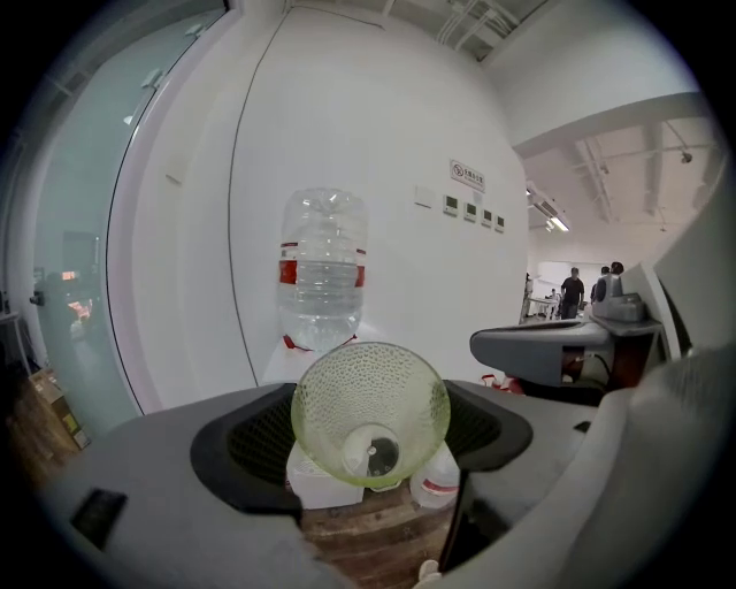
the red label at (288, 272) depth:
40 centimetres
